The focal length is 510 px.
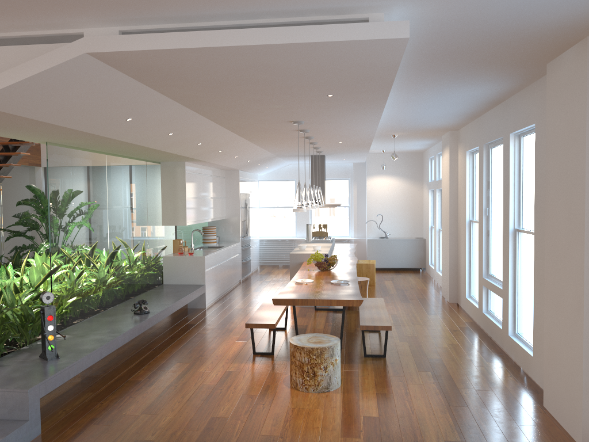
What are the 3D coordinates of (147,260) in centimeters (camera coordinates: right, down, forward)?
(-212, 57, 737)

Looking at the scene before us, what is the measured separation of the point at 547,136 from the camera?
396 centimetres

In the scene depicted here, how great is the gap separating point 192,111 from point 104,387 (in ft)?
8.74

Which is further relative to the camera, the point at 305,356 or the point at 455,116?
the point at 455,116

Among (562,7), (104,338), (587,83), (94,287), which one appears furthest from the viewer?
(94,287)

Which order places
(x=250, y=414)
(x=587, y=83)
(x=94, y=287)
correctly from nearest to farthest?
1. (x=587, y=83)
2. (x=250, y=414)
3. (x=94, y=287)

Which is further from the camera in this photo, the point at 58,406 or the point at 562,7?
the point at 58,406

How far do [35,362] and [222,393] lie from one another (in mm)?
1551

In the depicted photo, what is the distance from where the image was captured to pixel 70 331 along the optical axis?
516 centimetres

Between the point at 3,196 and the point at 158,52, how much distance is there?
6.30 meters

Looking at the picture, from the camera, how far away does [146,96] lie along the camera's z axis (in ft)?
13.1

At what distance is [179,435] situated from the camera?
365 cm

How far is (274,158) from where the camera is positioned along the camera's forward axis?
1040 centimetres

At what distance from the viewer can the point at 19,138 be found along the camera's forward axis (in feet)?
15.5

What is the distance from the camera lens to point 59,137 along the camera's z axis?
4.64m

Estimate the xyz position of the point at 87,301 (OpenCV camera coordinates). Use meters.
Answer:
(-2.31, 0.90, 5.69)

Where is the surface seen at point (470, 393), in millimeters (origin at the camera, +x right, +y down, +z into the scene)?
(1505, 1476, 4370)

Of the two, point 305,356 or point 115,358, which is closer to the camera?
point 305,356

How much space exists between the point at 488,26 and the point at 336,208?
974 cm

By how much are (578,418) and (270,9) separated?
3.29 m

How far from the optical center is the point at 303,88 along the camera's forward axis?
392cm

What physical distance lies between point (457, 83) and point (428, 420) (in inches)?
114

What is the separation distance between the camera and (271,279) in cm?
1057
